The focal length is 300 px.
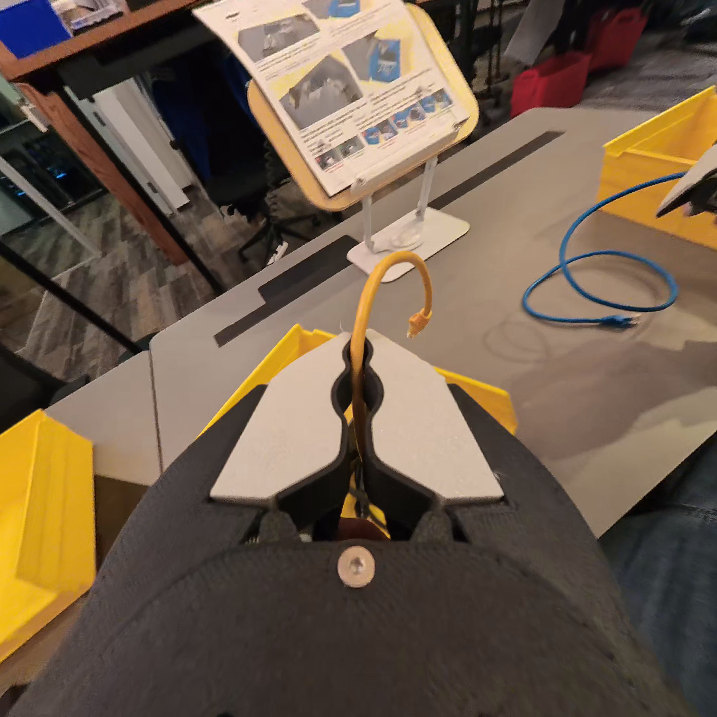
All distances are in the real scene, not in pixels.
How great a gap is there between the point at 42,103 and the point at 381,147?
2.51 meters

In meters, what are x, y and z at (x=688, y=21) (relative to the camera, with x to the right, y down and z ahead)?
(2.742, -2.804, 2.500)

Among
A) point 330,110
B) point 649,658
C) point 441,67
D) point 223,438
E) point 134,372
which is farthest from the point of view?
point 134,372

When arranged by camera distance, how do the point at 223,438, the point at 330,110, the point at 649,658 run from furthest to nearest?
1. the point at 330,110
2. the point at 649,658
3. the point at 223,438

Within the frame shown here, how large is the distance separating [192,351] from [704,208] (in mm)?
729

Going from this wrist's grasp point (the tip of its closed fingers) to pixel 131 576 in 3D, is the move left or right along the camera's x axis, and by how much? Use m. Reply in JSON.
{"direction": "left", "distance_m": 0.039}

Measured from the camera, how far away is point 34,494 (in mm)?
387

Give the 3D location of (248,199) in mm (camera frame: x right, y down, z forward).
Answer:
(-616, -893, 1691)

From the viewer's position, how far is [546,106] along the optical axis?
2.24 metres

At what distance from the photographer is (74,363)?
2095 mm

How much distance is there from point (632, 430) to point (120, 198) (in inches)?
116.42

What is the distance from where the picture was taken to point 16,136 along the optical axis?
4326 millimetres

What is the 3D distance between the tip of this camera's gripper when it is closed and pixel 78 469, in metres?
0.59

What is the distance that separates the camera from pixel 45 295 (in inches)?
120.15

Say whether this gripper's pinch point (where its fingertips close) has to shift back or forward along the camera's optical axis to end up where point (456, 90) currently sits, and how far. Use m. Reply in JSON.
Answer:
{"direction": "forward", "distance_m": 0.368}

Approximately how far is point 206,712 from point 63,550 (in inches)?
20.70

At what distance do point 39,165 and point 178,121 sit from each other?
198.49 inches

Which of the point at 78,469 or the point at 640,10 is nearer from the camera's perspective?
the point at 78,469

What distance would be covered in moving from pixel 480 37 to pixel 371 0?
8.764ft

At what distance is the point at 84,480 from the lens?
0.48 meters

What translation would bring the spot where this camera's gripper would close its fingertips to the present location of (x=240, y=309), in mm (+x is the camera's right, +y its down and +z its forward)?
(-264, -98, 529)

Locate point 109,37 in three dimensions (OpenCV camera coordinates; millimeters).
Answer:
(-884, -1137, 1067)

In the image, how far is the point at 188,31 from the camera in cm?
118.8

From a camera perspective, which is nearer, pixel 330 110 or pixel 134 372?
pixel 330 110

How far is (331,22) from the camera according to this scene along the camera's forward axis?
0.48 meters

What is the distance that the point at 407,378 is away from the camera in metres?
0.10
